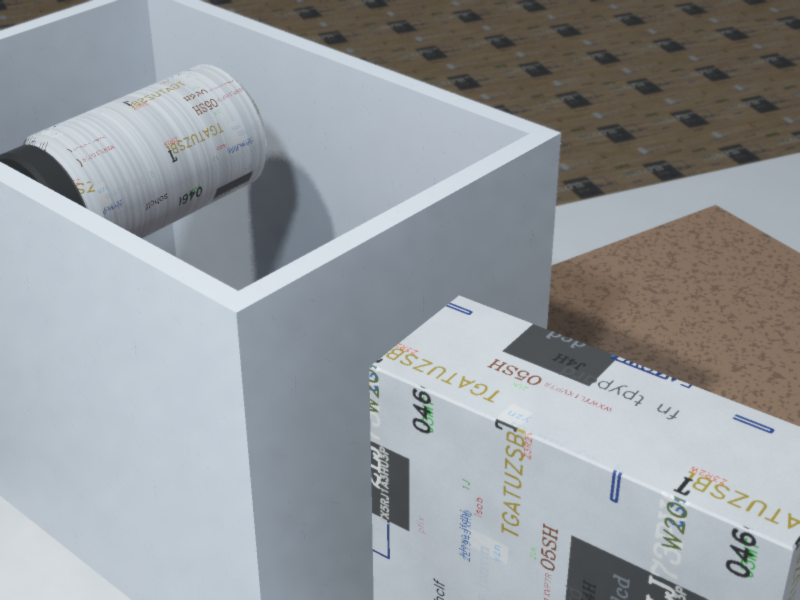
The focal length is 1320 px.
Estimate the true distance between point (797,41) and the jar at (152,151).
1: 146.2 cm
2: 220.3 cm
3: 500.4 cm
4: 332.1 cm
4

If you measured straight from point (67,431) to point (156,539) with a ruler, what would you get?
1: 3.9 cm
2: 6.9 cm
2

How far off is the jar at (152,151) from whoever took this picture?
1: 35.7 cm
2: 62.8 cm
3: 20.3 cm
2

Check which of point (797,41) and point (552,314) is farther from the camera.
1: point (552,314)
2: point (797,41)
2

Where along the depth axis is point (134,83), counting from the camera?
1: 78.2 cm
2: 49.8 cm
1

